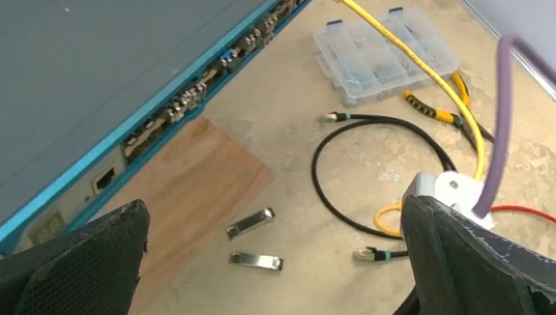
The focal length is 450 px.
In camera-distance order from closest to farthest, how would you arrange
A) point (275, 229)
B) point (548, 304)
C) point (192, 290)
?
point (548, 304) < point (192, 290) < point (275, 229)

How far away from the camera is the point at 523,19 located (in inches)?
30.63

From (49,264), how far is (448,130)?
0.64 metres

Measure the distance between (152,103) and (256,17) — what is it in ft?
0.34

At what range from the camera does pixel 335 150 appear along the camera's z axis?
612mm

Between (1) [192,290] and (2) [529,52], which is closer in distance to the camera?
(1) [192,290]

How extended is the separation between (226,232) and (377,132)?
259 mm

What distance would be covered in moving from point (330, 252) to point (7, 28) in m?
0.40

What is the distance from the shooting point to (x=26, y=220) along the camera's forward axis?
7.31 inches

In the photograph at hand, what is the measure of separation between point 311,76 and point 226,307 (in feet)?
1.16

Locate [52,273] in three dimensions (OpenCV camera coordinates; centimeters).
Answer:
(-4.4, 2.2, 9.1)

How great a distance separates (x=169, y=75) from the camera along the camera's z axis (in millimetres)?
247

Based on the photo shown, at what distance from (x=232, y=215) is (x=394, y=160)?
238 mm

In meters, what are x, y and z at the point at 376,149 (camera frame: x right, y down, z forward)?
(0.139, -0.011, 0.620)

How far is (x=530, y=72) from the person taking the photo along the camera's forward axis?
741 millimetres

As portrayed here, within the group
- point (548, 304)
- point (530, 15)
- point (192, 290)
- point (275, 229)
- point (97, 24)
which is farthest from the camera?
point (530, 15)

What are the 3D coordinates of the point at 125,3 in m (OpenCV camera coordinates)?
(-0.096, -0.097, 0.282)

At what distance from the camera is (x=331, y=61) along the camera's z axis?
2.142ft

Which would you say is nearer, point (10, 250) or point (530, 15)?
point (10, 250)

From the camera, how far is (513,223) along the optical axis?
582mm

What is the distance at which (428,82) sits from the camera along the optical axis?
67.2cm

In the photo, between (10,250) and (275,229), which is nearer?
(10,250)

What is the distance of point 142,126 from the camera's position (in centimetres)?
24.1
